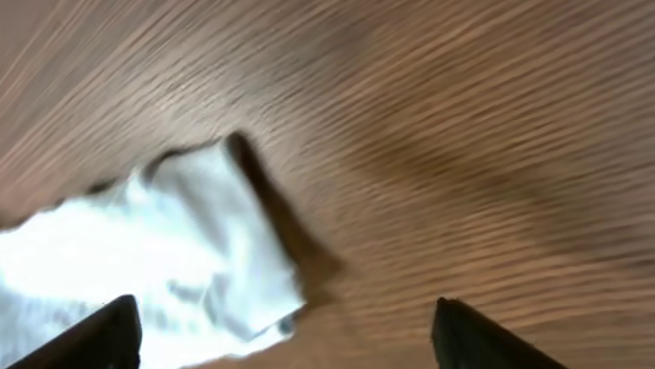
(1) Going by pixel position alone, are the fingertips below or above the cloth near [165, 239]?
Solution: below
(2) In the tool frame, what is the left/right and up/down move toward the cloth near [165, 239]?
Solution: 5.6 cm to the left, then 2.6 cm down
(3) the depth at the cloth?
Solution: 17.0 cm
